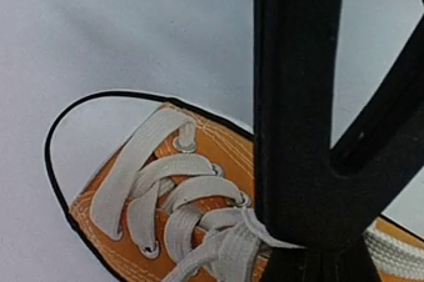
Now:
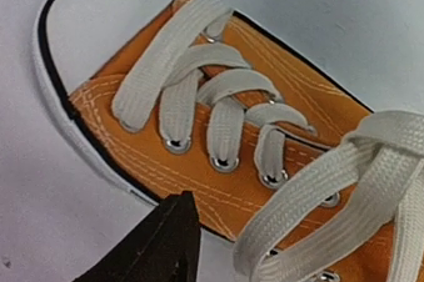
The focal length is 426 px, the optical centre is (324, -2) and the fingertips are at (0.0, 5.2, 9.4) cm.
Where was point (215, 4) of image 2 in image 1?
[173, 118]
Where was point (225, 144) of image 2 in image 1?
[178, 248]
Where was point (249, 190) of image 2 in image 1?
out of view
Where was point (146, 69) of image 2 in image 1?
[111, 185]
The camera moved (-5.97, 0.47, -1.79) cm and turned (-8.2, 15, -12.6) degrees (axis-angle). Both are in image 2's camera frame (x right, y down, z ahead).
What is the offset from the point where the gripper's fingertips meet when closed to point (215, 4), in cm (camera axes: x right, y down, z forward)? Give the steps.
Match in image 1: (173, 118)
Lens distortion: noticeable, but triangulation still works here
Corrected for the turn = (173, 118) rotated by (8.2, -15, 12.6) degrees = (18, 14)
Shift in x = 18 - 215 = -197 px
Pixels from centre = 18 - 324 = -306 px
Depth = (focal length × move right - pixels from centre × move ahead) / shift = (426 × (-5.97) - (-306) × (-1.79)) / (-197) = (-2543.22 - 547.74) / (-197) = -3090.96 / (-197) = 15.7 cm
Right of the camera = (x - centre x) × depth / focal length = (215 - 324) × 15.7 / 426 = -4.0 cm
Down from the camera = (y - centre y) × depth / focal length = (4 - (-2)) × 15.7 / 426 = 0.2 cm
Offset = (right, down, depth) - fingertips = (-4.0, 0.2, 15.7) - (0.0, 5.2, 9.4) = (-4.0, -5.0, 6.3) cm
If I closed now, would that point be between the fingertips? no
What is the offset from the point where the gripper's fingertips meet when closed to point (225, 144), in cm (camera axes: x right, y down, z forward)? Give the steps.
Match in image 1: (178, 248)
Lens distortion: too large to triangulate
Estimated depth ≈ 12.6 cm
Right of the camera ≈ -3.1 cm
Down from the camera ≈ 4.6 cm
Offset = (right, down, depth) - fingertips = (-3.1, 4.6, 12.6) - (0.0, 5.2, 9.4) = (-3.1, -0.6, 3.2) cm
If I closed now, would that point be between the fingertips? no
